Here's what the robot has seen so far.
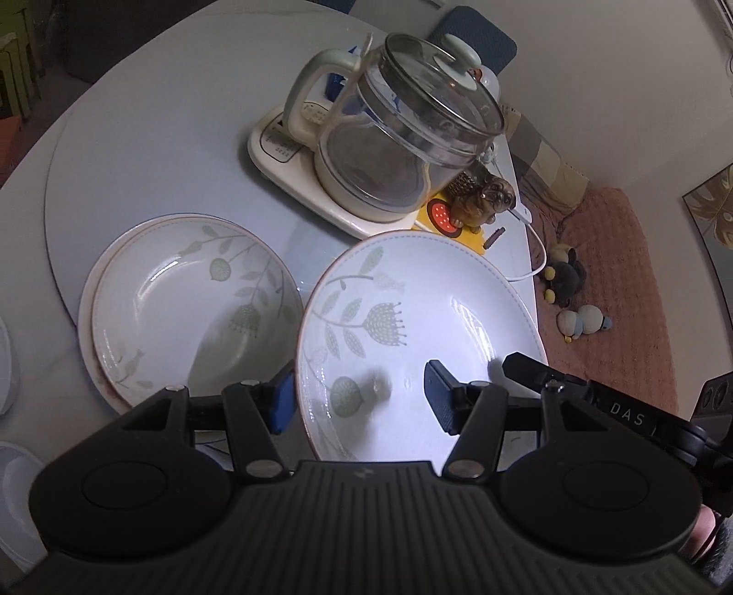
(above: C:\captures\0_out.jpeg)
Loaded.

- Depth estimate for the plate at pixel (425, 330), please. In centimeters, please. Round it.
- The plate at pixel (425, 330) sits about 20 cm away.
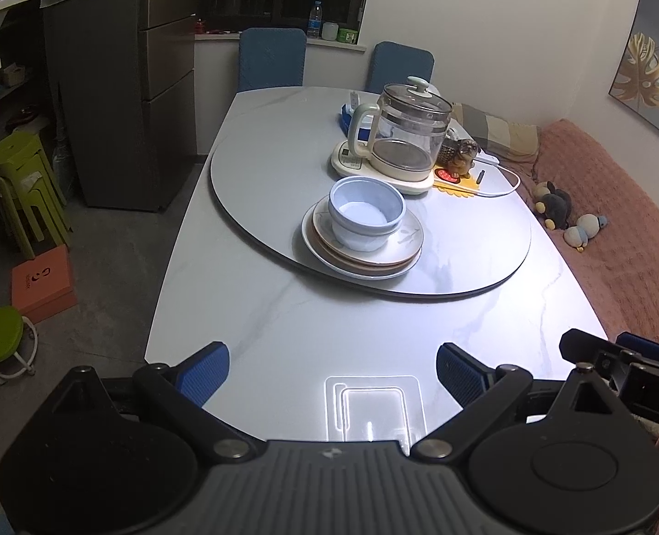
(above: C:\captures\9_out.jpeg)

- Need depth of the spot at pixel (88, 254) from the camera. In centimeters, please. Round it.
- About 146 cm from the camera.
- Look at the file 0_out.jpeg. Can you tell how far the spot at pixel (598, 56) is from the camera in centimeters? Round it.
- Looks like 107 cm.
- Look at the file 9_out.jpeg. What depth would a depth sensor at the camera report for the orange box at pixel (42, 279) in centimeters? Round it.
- That's 116 cm.
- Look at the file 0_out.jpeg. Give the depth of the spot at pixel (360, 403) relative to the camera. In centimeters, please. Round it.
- Somewhere near 17 cm.
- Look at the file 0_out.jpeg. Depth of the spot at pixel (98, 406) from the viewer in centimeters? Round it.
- 23 cm.
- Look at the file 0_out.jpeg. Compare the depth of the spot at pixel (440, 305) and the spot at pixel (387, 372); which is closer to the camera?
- The spot at pixel (387, 372) is closest.
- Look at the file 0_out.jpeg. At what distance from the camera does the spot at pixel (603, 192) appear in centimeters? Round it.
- About 159 cm from the camera.
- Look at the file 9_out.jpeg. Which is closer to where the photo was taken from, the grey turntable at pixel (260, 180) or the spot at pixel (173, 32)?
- It's the grey turntable at pixel (260, 180).
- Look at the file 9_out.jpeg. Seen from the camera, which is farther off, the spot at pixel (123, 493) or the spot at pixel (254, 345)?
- That would be the spot at pixel (254, 345).
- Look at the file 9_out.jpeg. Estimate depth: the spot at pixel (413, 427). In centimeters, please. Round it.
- The camera is 41 cm from the spot at pixel (413, 427).
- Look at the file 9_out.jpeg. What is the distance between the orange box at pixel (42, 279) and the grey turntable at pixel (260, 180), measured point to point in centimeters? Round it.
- I'd say 126 cm.
